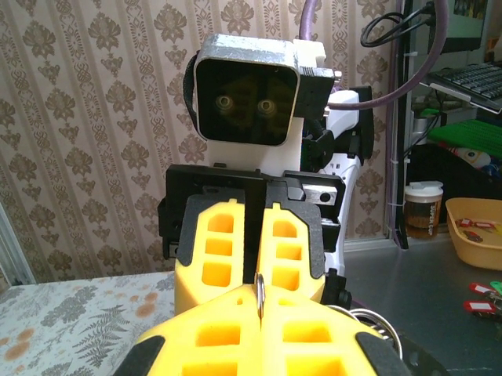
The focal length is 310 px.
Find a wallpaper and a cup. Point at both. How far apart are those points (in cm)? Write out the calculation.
Wallpaper: at (95, 119), depth ≈ 70.0 cm
Cup: at (422, 195), depth ≈ 72.7 cm
Difference in the image plane ≈ 79.0 cm
Depth difference = 72.7 − 70.0 = 2.7 cm
Total distance = √(difference in the image plane² + depth difference²) = √(79.0² + 2.7²) = 79.0 cm
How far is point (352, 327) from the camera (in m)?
0.066
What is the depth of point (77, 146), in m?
0.724
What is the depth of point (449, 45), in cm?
62.1
